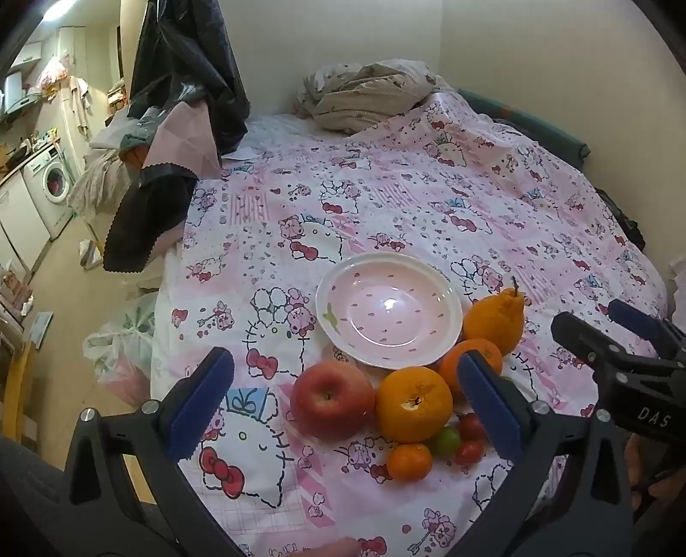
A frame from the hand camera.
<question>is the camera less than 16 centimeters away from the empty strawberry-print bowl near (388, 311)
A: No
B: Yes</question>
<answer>A</answer>
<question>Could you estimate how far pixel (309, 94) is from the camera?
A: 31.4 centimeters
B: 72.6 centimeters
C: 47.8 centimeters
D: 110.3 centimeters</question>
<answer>D</answer>
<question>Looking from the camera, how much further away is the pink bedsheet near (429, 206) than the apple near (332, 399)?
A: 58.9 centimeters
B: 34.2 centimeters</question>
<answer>B</answer>
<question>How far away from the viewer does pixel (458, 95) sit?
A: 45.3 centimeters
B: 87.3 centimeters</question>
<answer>B</answer>
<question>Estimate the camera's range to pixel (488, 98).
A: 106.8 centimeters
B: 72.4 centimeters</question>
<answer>A</answer>
